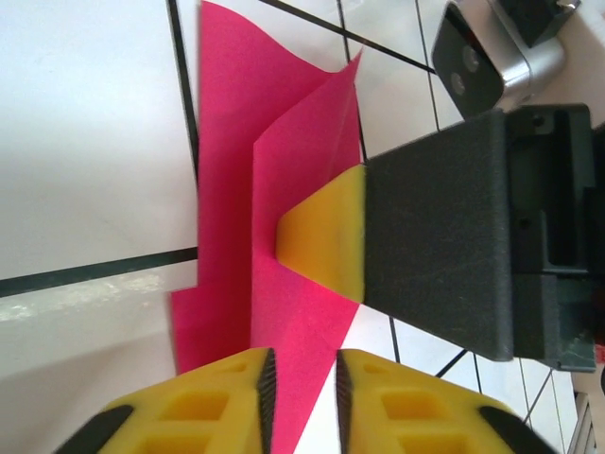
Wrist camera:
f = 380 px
In this picture, how far from the camera is the sheet at [248, 142]? Give it in inches. Answer: 5.5
Which is further into the scene, the spot at [139, 393] or the spot at [73, 83]? Answer: spot at [73, 83]
Is the spot at [140, 48] or the spot at [354, 148] the nearer one? Answer: spot at [140, 48]
i need the depth for the spot at [127, 100]
Give it in inches. Answer: 4.3
